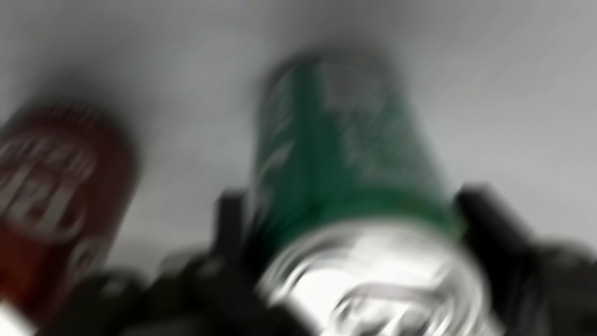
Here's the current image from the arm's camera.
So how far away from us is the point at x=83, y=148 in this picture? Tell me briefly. About 20.5 cm.
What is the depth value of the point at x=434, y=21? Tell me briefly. Looks like 21.6 cm.
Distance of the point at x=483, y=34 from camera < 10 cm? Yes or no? No.
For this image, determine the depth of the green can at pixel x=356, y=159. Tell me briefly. 15.1 cm, roughly.
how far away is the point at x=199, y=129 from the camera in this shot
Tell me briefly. Roughly 23.5 cm.
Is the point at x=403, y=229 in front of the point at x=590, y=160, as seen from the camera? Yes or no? Yes.
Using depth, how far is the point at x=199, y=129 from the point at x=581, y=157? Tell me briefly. About 14.4 cm apart.
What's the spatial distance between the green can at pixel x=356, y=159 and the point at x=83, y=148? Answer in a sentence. The distance is about 10.3 cm.
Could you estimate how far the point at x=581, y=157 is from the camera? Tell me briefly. About 24.2 cm.
